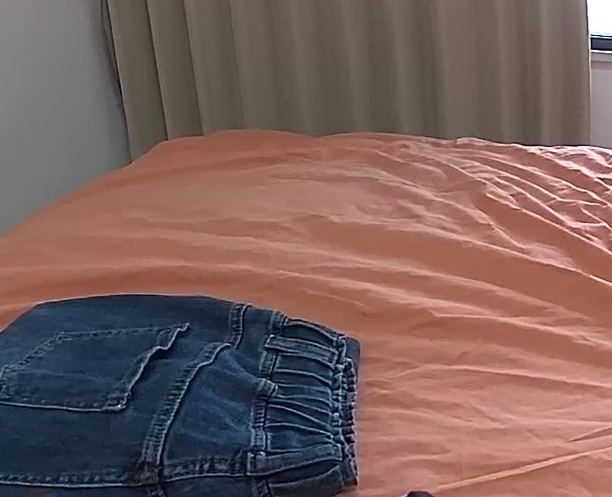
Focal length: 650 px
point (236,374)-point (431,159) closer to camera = point (236,374)
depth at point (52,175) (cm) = 156
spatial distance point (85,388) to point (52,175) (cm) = 125
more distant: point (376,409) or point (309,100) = point (309,100)
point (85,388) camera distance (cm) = 44
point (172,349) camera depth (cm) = 49
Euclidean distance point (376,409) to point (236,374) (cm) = 11
